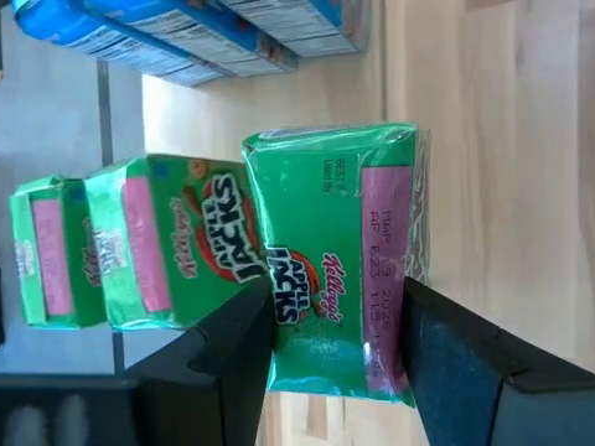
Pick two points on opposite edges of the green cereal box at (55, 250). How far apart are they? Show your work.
True span: about 7.1 cm
Edge pixels: (45, 178), (66, 327)
Apparent span = sqrt((66 - 45)^2 + (327 - 178)^2) = 150 px
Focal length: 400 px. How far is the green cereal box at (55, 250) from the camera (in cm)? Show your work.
Distance from the camera = focal length * true span / apparent span = 400 * 7.1 / 150 = 18.9 cm
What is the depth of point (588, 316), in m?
0.321
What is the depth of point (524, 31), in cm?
32.8
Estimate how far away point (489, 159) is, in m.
0.347
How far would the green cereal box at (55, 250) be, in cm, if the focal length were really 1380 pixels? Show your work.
Distance from the camera = focal length * true span / apparent span = 1380 * 7.1 / 150 = 65.3 cm
